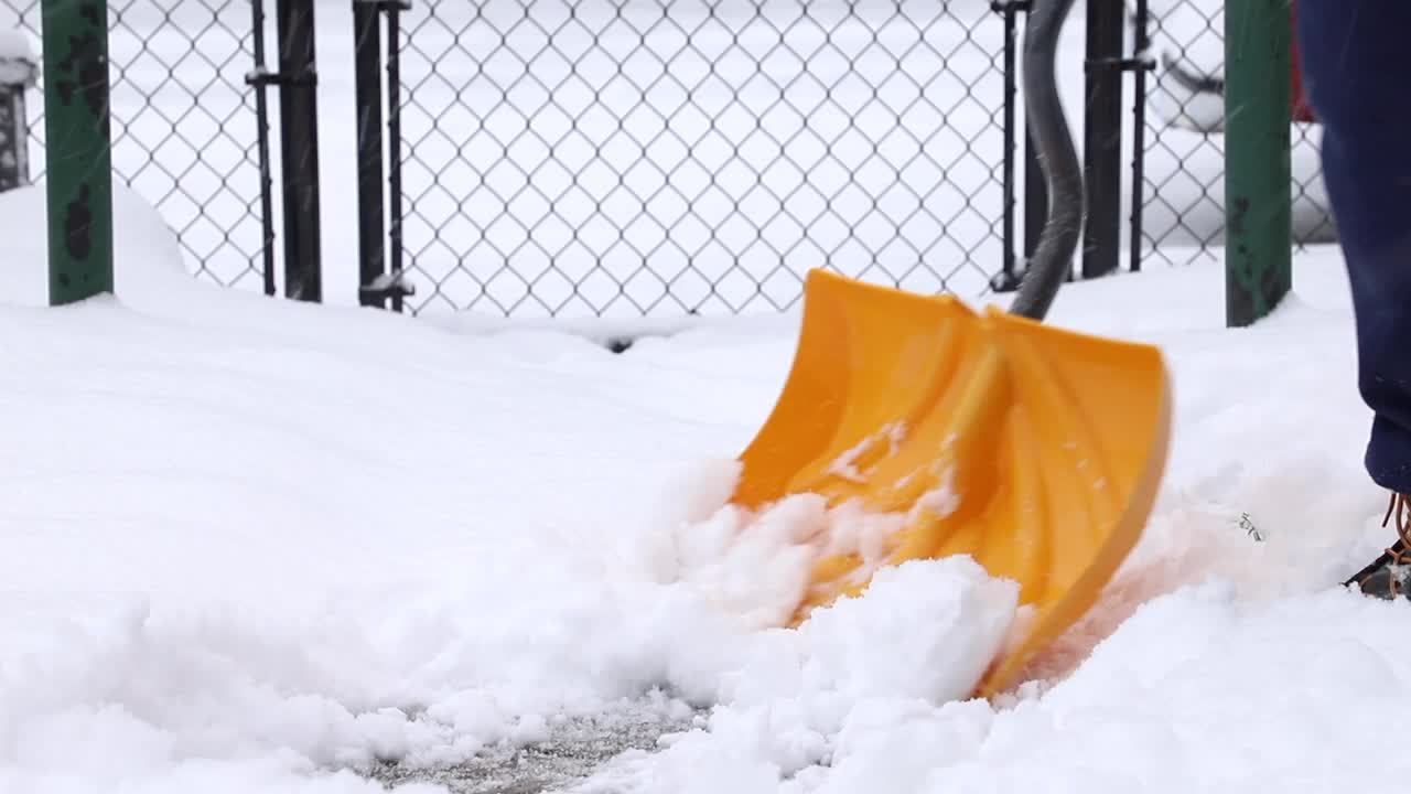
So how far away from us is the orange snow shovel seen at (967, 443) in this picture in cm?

262 centimeters

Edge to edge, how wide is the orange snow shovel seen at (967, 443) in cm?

42 centimeters

